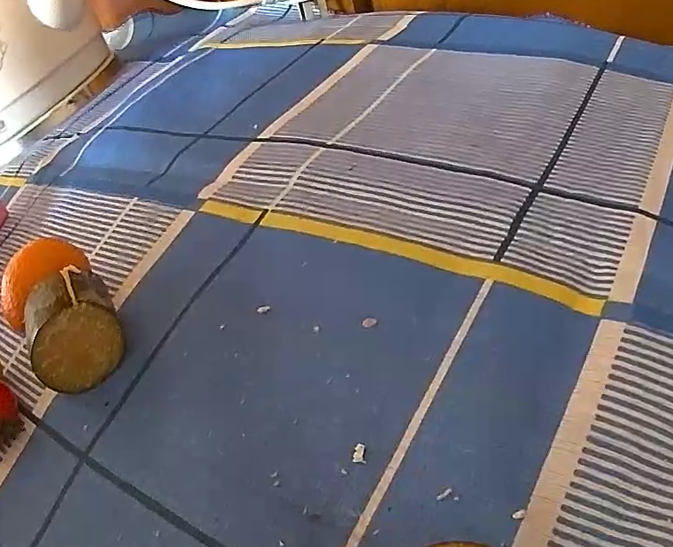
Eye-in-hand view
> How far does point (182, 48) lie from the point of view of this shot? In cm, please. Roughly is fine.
41 centimetres
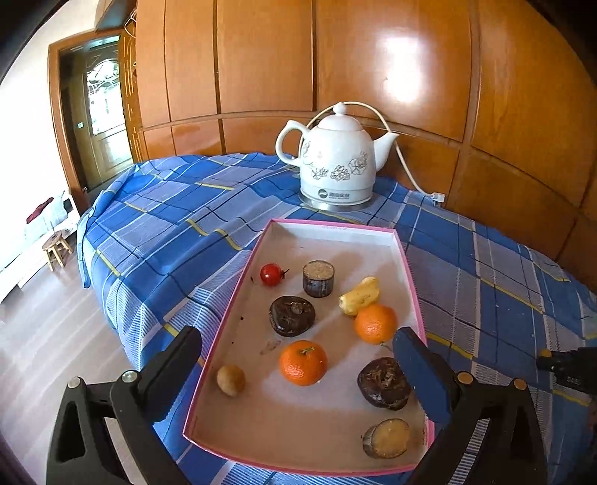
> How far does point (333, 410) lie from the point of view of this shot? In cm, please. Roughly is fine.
16 centimetres
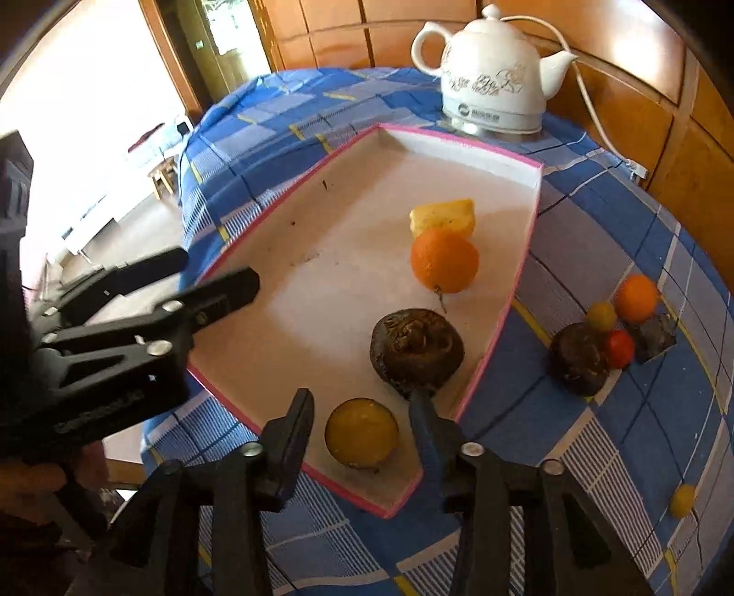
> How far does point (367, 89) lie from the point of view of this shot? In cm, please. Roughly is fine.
44 centimetres
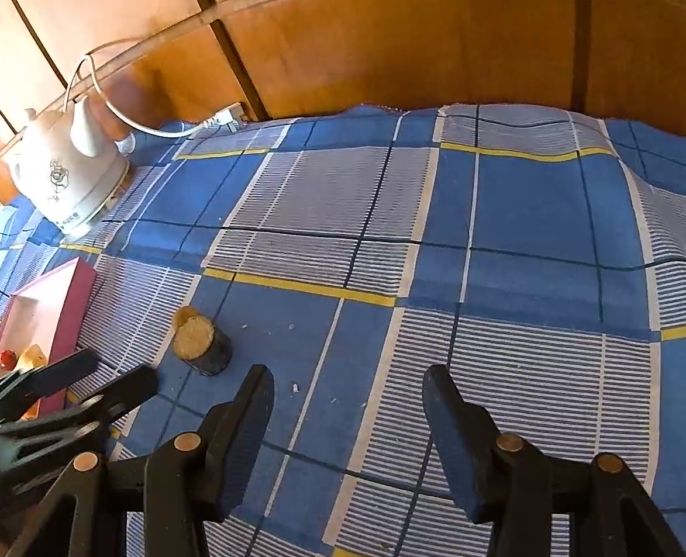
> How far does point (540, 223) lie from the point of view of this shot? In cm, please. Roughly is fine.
22 centimetres
